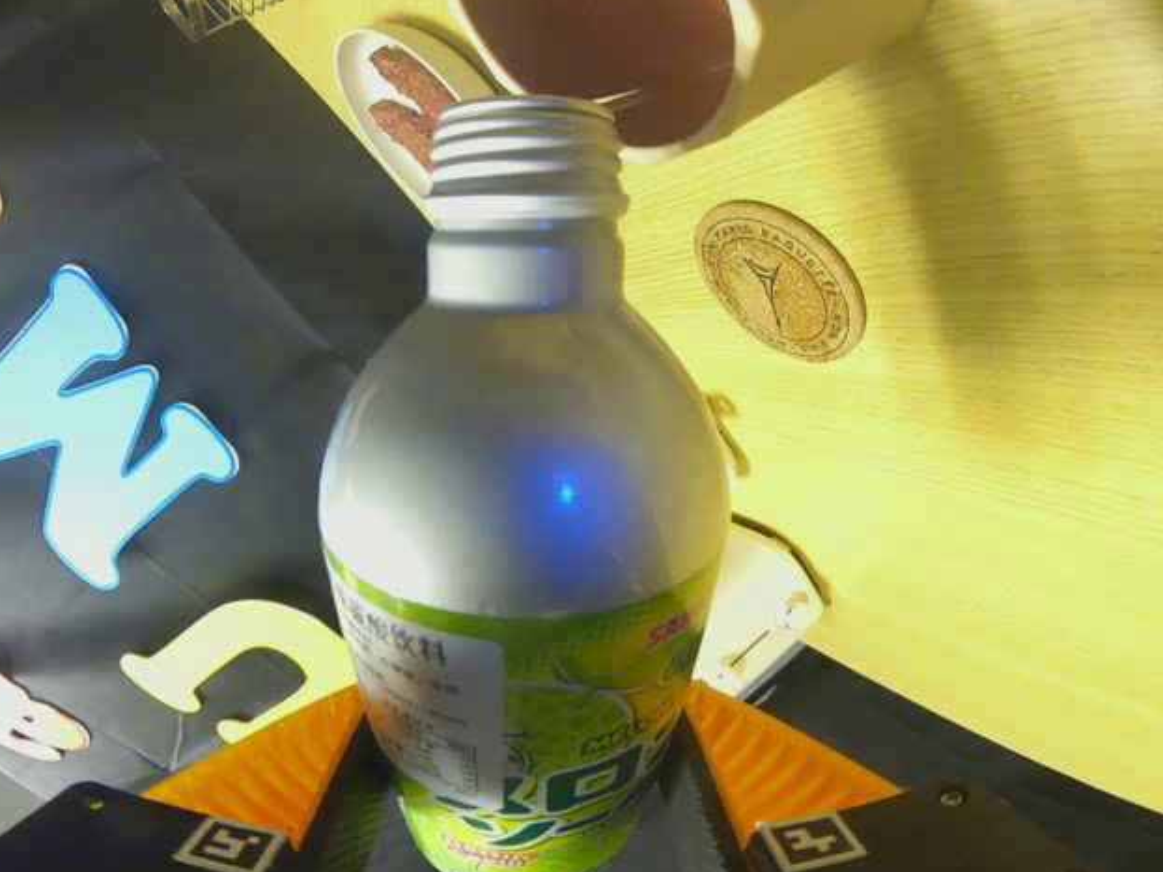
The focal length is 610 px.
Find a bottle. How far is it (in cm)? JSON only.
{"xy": [521, 529], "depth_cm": 7.2}
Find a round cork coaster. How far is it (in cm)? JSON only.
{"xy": [781, 281], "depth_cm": 25.8}
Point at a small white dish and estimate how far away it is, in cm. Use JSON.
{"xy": [372, 88], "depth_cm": 37.1}
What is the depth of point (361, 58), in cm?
32.8
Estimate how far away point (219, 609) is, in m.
0.656
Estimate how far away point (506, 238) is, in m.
0.076
